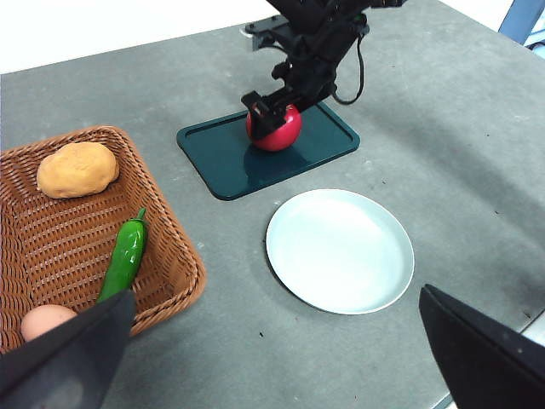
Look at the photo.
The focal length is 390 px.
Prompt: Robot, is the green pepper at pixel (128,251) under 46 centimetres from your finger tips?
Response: Yes.

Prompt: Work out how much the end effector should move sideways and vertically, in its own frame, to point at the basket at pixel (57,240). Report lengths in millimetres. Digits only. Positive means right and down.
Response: -265, 132

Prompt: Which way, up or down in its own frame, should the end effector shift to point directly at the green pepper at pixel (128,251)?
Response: down

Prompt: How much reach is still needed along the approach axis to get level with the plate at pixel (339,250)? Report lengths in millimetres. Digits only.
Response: 339

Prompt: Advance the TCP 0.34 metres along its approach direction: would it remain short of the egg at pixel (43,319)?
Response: No.

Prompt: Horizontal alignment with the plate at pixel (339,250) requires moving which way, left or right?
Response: right

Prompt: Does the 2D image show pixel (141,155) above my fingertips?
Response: Yes.

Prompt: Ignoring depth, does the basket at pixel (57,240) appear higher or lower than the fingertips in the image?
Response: Higher.

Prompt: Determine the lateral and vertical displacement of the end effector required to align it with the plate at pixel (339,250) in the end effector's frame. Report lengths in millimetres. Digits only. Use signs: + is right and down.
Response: 77, 158

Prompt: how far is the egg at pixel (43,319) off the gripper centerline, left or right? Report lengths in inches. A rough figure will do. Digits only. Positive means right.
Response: -9

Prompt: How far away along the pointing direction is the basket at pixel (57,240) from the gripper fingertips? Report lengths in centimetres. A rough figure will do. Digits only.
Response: 32

